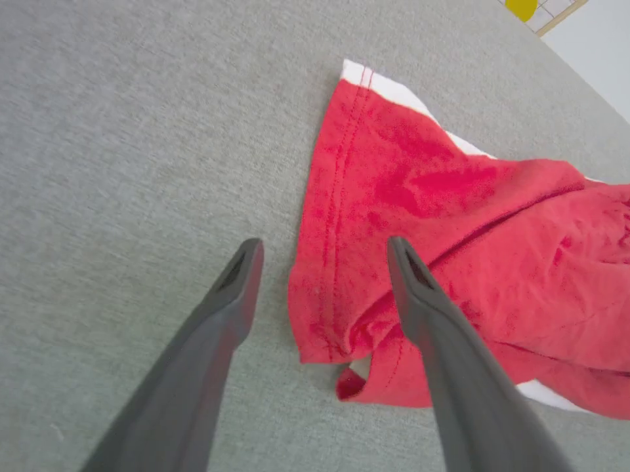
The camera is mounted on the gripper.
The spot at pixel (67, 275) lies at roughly 12.2cm from the camera.
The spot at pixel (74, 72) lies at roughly 13.3cm from the camera.
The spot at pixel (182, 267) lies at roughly 13.8cm from the camera.
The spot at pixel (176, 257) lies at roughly 13.7cm from the camera.
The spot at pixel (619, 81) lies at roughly 92.7cm from the camera.
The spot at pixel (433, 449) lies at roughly 16.9cm from the camera.
